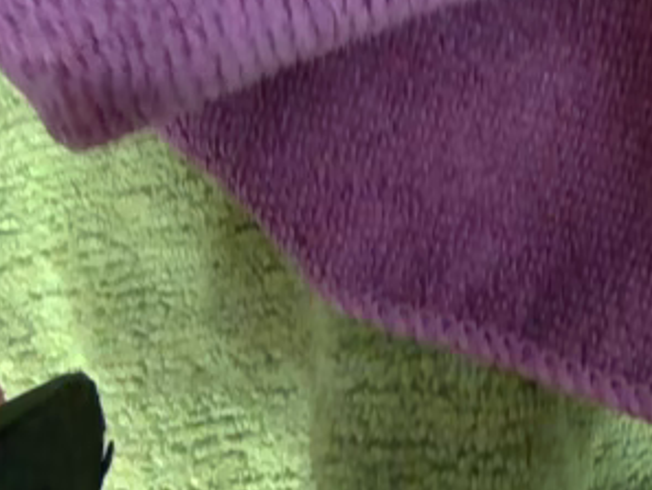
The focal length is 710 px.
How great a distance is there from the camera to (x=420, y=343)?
0.098 m

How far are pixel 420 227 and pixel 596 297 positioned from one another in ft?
0.079

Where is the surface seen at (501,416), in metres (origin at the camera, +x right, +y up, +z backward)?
(0.024, -0.023, -0.097)

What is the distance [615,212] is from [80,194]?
0.084 meters

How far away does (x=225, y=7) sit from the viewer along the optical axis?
0.071 m

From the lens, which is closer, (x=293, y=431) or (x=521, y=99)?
(x=521, y=99)

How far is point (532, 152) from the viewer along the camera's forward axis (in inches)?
3.39

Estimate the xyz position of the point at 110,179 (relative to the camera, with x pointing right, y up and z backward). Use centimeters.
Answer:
(-3.3, 1.1, -11.9)

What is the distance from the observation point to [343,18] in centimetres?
7.2

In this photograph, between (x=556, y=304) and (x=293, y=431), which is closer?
(x=556, y=304)

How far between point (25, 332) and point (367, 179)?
3.04 inches

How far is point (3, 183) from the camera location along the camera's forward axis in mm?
128

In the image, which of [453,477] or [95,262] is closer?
[453,477]

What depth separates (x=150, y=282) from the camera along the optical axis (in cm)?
12.2

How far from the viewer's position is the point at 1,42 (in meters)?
0.075

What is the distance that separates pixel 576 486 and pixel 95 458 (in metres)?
0.067

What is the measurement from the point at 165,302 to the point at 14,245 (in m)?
0.030

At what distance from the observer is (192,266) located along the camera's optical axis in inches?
4.64

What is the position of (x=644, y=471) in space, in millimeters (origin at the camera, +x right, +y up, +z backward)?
(52, -37, -111)

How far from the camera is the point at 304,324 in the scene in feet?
0.367

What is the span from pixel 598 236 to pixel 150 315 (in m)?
0.073
